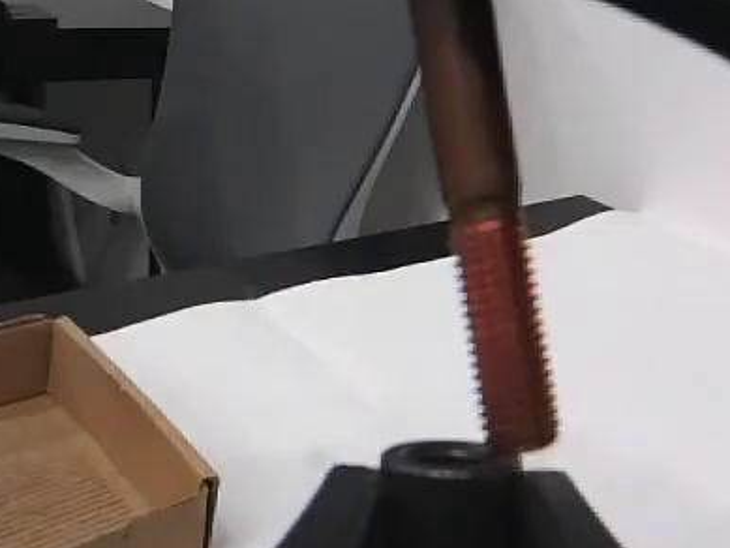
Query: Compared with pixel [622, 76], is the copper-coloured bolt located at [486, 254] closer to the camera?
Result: yes
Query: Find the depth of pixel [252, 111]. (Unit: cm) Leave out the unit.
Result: 102.5
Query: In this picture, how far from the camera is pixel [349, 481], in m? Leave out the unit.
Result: 0.109
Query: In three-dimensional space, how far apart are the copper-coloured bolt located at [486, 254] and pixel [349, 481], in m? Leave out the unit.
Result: 0.032
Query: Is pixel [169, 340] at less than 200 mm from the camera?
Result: no
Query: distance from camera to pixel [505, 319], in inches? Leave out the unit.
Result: 3.9
